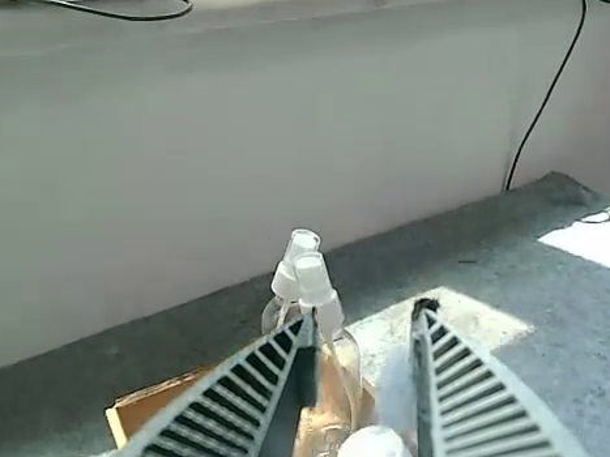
Question: What's the depth to the surface at (205, 401)? Measure in centimetres. Use a full sentence.
Answer: In camera coordinates, the surface at (205, 401) has a depth of 10.4 cm.

Question: Find the depth of the surface at (162, 252). Measure in centimetres. Use a full sentence.
Answer: The camera sees the surface at (162, 252) at a depth of 50.9 cm.

Question: What's the distance between the surface at (459, 396) and the surface at (520, 144)? Measure in centimetres. Use a full sentence.
Answer: The 3D distance between the surface at (459, 396) and the surface at (520, 144) comes to 66.1 cm.

Question: What depth would a depth sensor at the camera report for the surface at (221, 426)? Measure in centimetres. Use a full sentence.
Answer: From the viewpoint of this photo, the surface at (221, 426) is 9.9 cm away.

